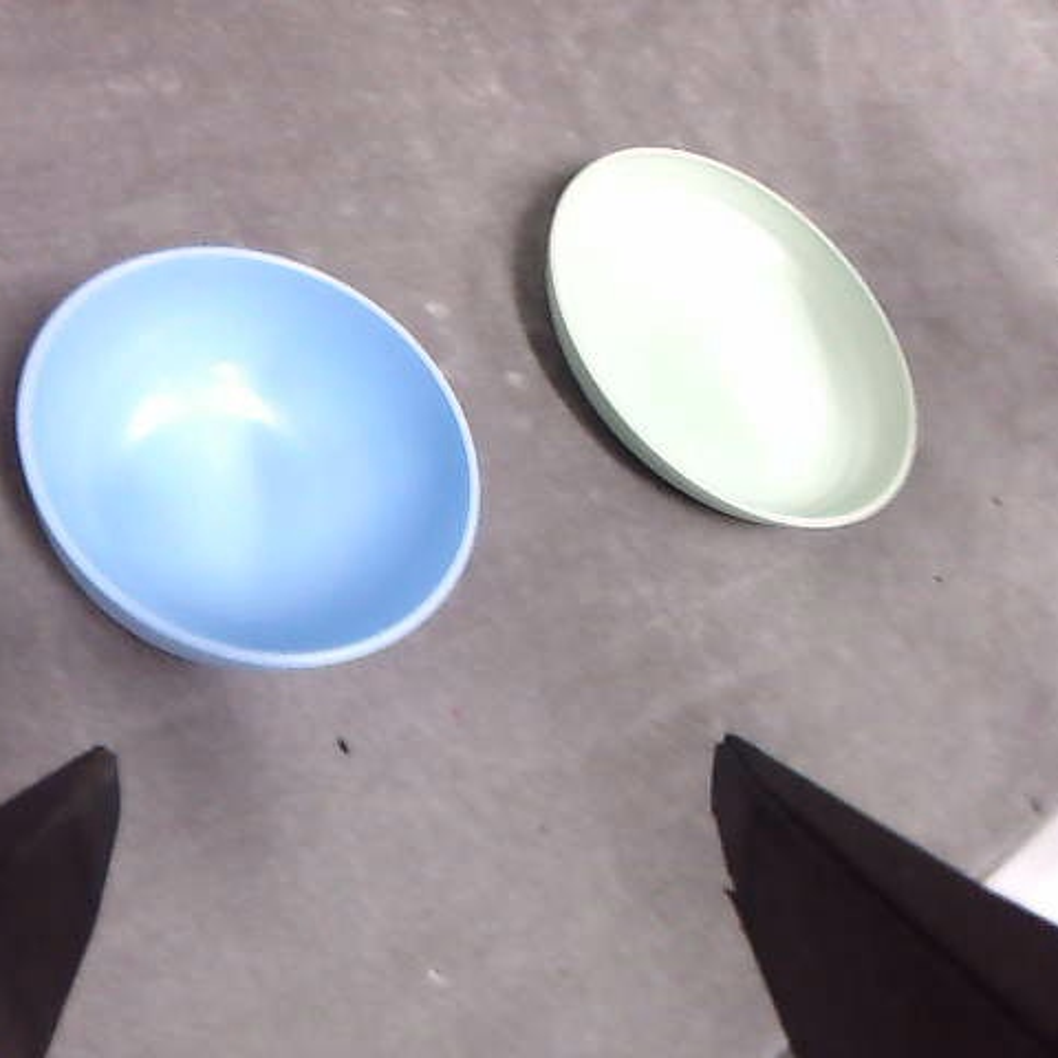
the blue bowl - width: 0.137 m.
